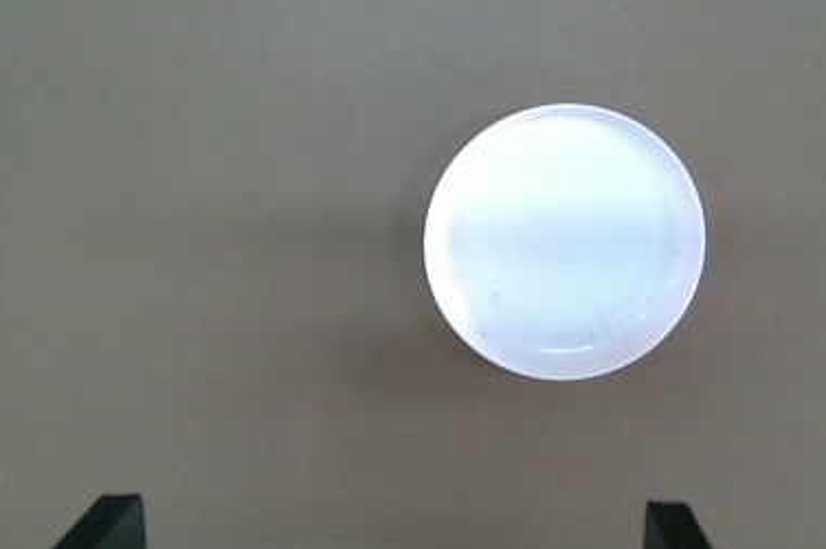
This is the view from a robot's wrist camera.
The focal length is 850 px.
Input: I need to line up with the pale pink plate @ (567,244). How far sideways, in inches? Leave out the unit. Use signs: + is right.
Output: +3.5
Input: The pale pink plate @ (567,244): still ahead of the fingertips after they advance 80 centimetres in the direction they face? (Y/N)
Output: N
